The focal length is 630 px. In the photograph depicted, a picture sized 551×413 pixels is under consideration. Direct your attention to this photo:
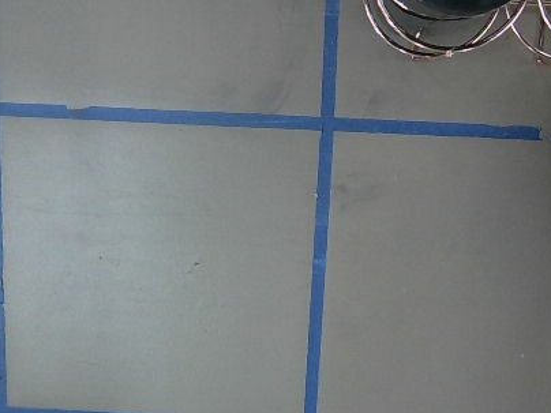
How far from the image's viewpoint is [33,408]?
1.693ft

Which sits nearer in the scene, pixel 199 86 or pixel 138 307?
pixel 199 86

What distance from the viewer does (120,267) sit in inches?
19.21

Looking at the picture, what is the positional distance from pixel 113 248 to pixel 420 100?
254mm

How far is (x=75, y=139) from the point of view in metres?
0.471

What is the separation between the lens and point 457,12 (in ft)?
0.952

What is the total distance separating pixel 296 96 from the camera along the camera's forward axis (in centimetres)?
45.2

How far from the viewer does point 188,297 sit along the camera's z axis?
0.488 meters

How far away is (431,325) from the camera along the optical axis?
0.477 metres

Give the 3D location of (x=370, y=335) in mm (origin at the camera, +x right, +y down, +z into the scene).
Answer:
(73, 100, 483)

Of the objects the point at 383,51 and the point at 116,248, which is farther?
the point at 116,248

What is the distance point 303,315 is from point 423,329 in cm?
9.2

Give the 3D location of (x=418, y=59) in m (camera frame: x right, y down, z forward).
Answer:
(0.101, -0.105, 0.440)

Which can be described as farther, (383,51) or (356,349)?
(356,349)

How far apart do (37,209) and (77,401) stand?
0.513 feet

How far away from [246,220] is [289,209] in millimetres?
34

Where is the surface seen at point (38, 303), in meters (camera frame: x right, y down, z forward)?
(-0.182, 0.074, 0.498)

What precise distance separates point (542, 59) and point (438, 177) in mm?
109

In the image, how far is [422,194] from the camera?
45.9cm

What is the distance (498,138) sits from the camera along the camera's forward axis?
0.446 m

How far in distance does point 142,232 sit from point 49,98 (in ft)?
0.387
